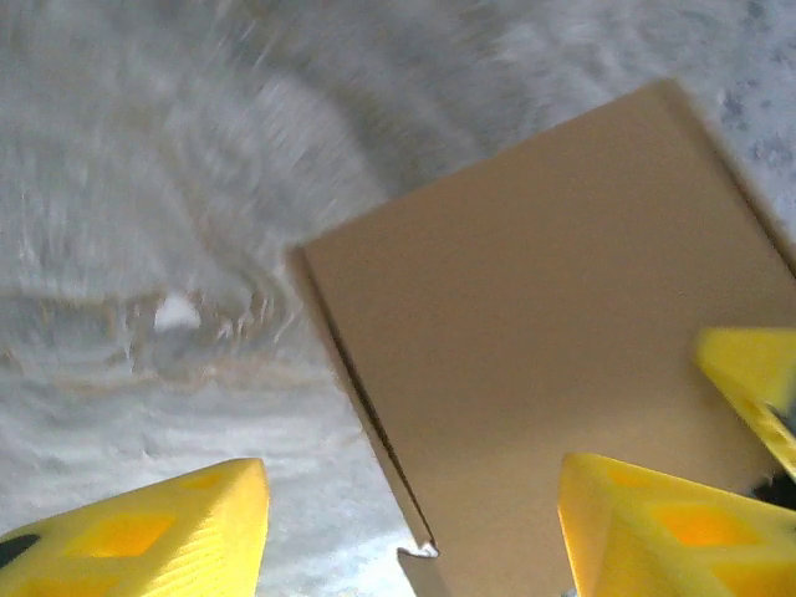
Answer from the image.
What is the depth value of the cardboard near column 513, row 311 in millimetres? about 216 millimeters
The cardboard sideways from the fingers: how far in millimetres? right by 45 millimeters
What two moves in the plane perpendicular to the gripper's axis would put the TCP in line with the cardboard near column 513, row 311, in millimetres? right by 45 millimeters and down by 26 millimeters
